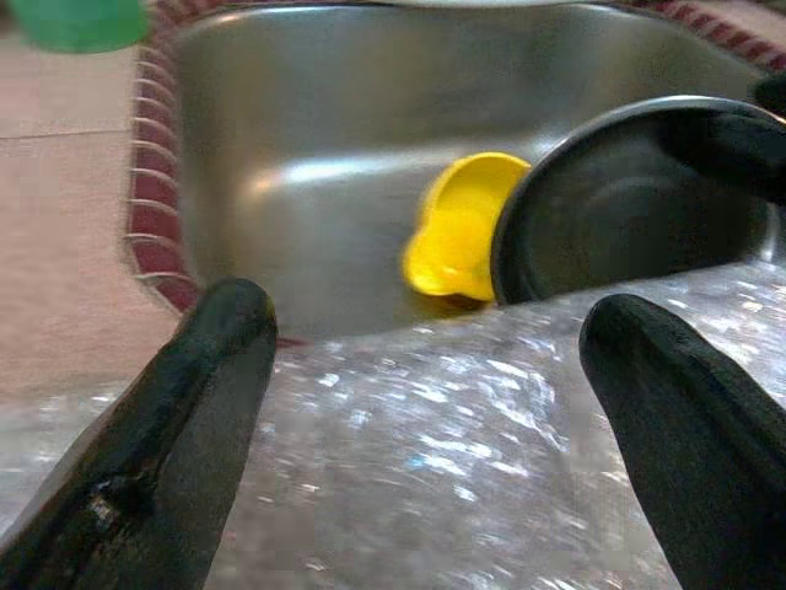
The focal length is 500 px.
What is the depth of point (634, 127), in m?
0.23
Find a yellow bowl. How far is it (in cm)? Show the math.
Pixel: (446, 261)
Endpoints: (444, 294), (483, 152)
Size in the image = sqrt((483 - 444)**2 + (294 - 152)**2) = 147 px
True size ~ 10.5 cm
Distance from the camera = focal length * true size / size in the image = 500 * 10.5 / 147 = 35.7 cm
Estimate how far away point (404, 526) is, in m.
0.09
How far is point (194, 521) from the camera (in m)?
0.07
